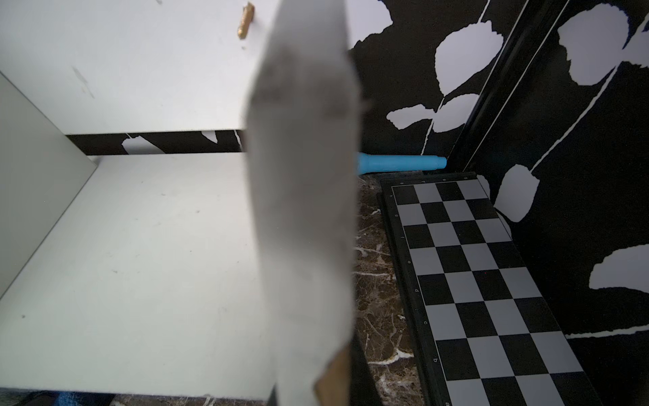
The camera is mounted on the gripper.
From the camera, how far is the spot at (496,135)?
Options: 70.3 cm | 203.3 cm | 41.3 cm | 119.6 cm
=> 41.3 cm
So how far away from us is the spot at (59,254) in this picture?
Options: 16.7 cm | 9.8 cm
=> 16.7 cm
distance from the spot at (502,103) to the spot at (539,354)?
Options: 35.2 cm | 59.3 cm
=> 35.2 cm
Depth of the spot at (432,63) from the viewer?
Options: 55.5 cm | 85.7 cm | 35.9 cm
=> 35.9 cm
